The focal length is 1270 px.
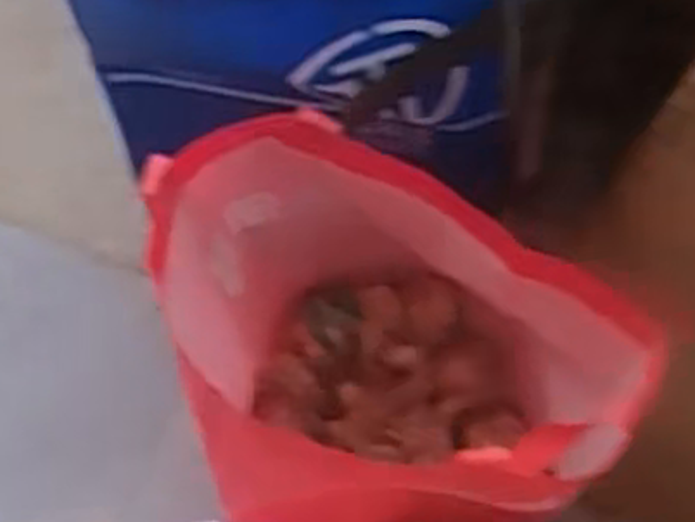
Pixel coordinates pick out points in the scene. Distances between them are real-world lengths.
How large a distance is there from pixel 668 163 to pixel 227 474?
0.351 meters

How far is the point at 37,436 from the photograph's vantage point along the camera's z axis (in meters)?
0.955

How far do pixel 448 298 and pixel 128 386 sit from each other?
25.2 centimetres

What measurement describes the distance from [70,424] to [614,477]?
15.91 inches

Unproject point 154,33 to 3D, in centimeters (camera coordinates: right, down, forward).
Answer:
(-12.4, -14.6, 81.9)

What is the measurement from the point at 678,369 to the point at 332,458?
0.979 feet

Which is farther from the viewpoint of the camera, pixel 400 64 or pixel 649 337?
pixel 400 64

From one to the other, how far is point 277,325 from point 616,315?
299mm

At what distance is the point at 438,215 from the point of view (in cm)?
73.9

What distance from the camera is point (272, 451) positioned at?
2.231 ft

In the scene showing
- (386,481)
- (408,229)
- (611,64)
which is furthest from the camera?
(611,64)

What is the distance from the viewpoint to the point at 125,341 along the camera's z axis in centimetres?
97.7

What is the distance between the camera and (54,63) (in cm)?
106.3

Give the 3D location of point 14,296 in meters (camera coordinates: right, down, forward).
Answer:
(-0.262, 0.028, 0.998)

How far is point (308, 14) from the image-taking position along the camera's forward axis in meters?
0.764

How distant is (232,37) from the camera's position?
80.8cm

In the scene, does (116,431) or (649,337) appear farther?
(116,431)

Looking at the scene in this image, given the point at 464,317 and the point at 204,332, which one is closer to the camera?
the point at 204,332

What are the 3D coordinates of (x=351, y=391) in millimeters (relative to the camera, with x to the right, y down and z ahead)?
(3, 95, 917)

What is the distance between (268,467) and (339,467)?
0.140ft

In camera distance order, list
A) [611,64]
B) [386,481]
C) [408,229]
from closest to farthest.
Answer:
1. [386,481]
2. [408,229]
3. [611,64]

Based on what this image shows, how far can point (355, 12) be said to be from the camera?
0.765m

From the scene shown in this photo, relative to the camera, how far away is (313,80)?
0.807 m
